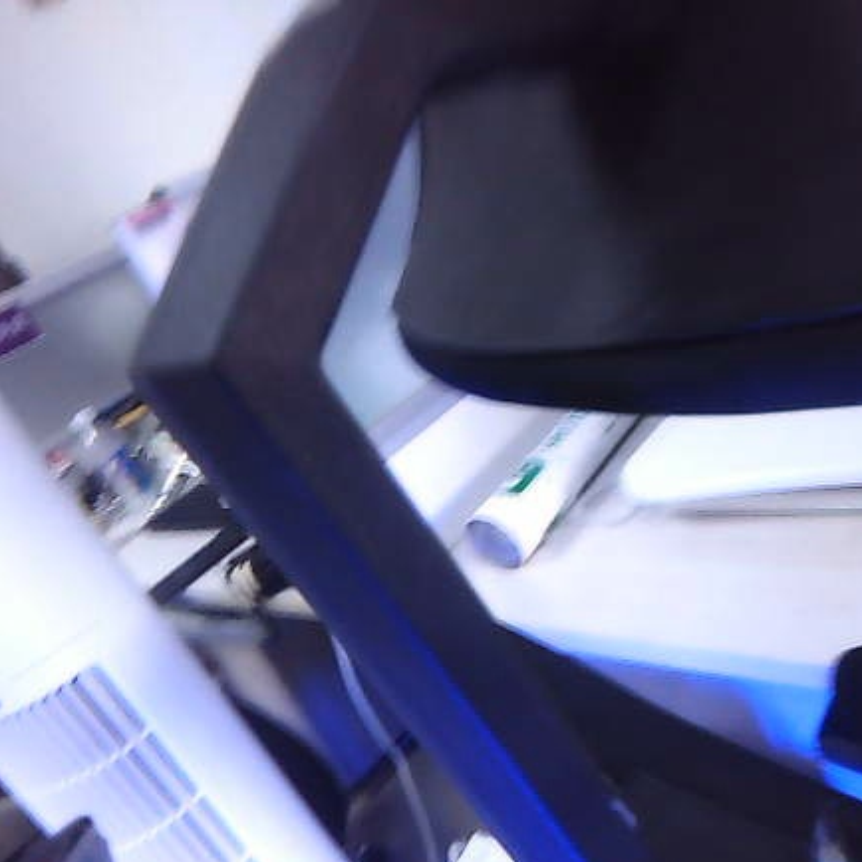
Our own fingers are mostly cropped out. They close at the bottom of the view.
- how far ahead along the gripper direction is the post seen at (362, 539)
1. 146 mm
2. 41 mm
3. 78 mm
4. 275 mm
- 2
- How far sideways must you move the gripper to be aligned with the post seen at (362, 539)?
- 18 mm to the left
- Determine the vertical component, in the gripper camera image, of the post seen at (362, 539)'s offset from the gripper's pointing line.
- 7 mm up
